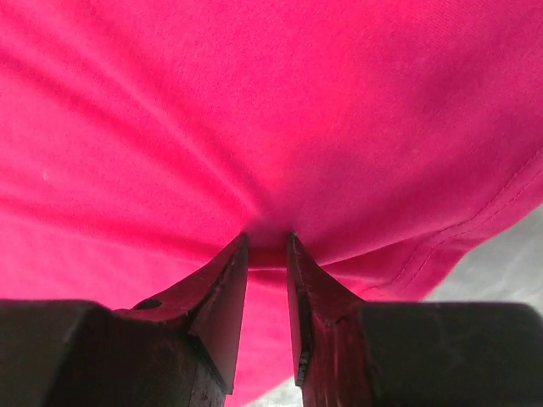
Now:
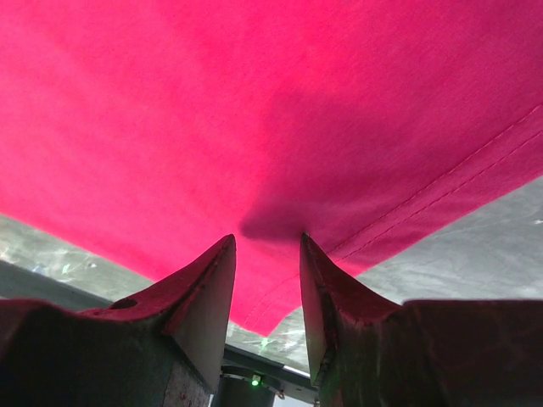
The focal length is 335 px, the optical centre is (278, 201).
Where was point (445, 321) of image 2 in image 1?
on the gripper
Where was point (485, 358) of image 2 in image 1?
on the gripper
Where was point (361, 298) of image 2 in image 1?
on the gripper
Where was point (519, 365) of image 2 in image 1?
on the gripper
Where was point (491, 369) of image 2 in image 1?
on the gripper
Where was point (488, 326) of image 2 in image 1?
on the gripper
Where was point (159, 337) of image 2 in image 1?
on the gripper
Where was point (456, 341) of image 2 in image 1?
on the gripper
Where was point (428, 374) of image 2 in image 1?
on the gripper
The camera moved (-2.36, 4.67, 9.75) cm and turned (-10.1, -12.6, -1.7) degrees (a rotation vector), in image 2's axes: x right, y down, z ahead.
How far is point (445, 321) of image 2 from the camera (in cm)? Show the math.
In image 1: it moves with the camera, so can't triangulate
Depth ≈ 3.2 cm
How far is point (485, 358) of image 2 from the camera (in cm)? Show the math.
In image 1: it moves with the camera, so can't triangulate
Depth ≈ 3.0 cm
